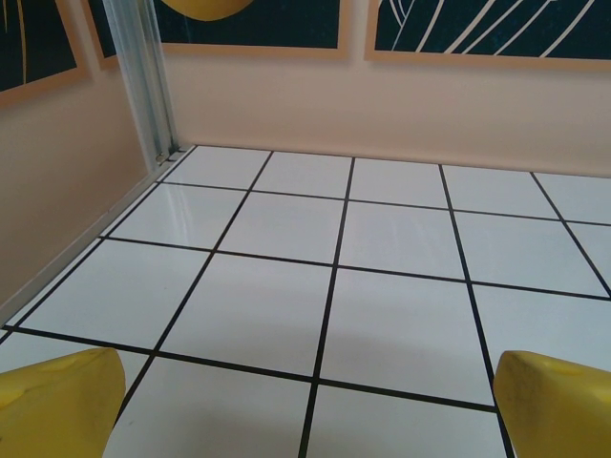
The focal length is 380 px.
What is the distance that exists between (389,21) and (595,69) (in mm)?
222

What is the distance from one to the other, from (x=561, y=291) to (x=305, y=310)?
7.39 inches

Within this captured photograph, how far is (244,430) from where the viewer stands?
192mm

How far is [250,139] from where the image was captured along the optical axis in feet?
1.678

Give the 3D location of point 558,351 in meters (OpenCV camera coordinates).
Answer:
(0.157, 0.074, 0.231)

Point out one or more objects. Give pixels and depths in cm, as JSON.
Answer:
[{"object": "aluminium post", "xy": [144, 77], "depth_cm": 46.0}]

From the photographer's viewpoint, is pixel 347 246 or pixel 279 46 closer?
pixel 347 246

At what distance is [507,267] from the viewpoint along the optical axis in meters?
0.293

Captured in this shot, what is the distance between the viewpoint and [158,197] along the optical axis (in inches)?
15.04

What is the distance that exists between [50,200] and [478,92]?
1.512 feet

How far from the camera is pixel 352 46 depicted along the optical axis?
42.6 cm

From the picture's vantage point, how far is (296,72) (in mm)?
453

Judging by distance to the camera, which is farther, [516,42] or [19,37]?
[516,42]

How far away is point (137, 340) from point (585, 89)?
0.496 metres

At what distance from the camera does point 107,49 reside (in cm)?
42.1

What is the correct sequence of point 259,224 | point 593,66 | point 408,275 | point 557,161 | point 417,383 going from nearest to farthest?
1. point 417,383
2. point 408,275
3. point 259,224
4. point 593,66
5. point 557,161

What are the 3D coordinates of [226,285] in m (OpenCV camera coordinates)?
(-0.057, 0.040, 0.278)

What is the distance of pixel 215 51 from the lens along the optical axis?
457 mm
